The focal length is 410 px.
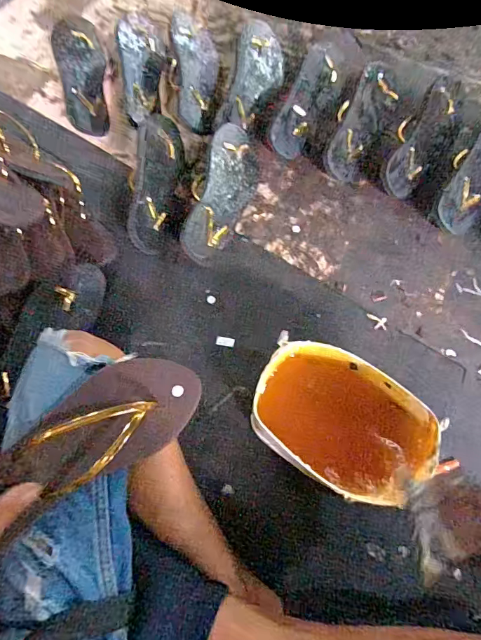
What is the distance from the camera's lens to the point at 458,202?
62.7 cm

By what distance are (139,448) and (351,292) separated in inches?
14.62

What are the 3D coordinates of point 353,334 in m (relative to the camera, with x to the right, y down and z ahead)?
(0.160, 0.020, 0.587)

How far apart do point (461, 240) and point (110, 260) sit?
1.744 ft

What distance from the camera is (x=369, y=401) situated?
461 mm

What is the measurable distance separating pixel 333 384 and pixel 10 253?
1.524 ft

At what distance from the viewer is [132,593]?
0.39m

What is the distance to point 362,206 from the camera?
2.181 ft

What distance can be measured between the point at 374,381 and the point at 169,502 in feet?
0.85

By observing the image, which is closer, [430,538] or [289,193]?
[430,538]

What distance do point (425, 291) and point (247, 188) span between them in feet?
1.05

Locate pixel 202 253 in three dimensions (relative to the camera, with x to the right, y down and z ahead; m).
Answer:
(-0.055, -0.097, 0.596)

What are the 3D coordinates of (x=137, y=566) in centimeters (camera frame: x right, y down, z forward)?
(-10.0, 23.9, 40.0)

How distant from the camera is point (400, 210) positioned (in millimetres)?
659

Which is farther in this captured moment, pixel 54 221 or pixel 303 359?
pixel 54 221

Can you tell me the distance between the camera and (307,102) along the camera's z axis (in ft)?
2.29

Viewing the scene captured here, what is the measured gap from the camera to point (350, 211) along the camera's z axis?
665mm

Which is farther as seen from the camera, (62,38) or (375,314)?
(62,38)

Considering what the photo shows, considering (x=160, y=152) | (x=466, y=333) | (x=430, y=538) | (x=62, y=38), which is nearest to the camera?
(x=430, y=538)

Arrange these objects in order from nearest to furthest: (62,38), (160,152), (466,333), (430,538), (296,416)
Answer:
1. (430,538)
2. (296,416)
3. (466,333)
4. (160,152)
5. (62,38)

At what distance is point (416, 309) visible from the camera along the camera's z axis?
60.5 cm

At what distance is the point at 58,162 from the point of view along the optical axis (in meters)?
0.65

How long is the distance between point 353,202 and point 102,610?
2.040 ft
